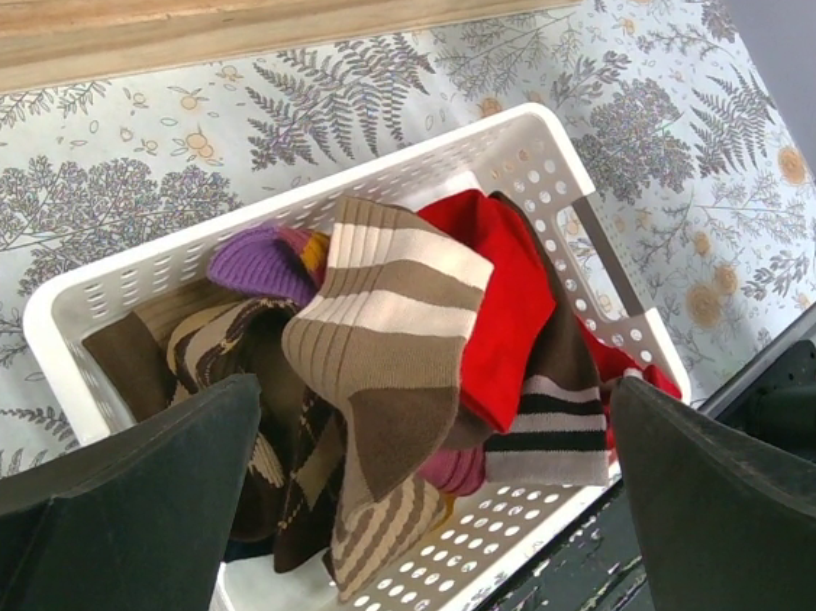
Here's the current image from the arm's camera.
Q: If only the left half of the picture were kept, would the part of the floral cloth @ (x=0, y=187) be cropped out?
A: no
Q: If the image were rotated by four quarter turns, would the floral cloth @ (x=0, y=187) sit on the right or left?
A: left
